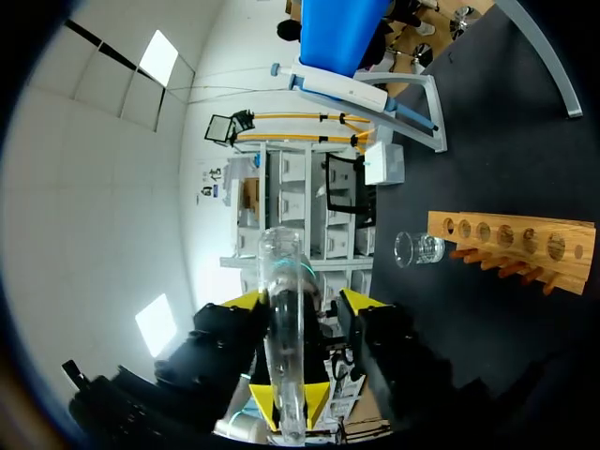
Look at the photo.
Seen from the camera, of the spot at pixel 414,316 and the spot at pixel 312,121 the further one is the spot at pixel 312,121.
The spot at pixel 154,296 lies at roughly 5 feet from the camera.
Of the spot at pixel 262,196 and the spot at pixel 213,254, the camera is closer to the spot at pixel 262,196.
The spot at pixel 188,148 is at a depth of 7 feet.
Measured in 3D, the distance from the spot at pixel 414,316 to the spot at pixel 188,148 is 9 feet.
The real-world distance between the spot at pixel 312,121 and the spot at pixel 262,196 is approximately 4 feet.
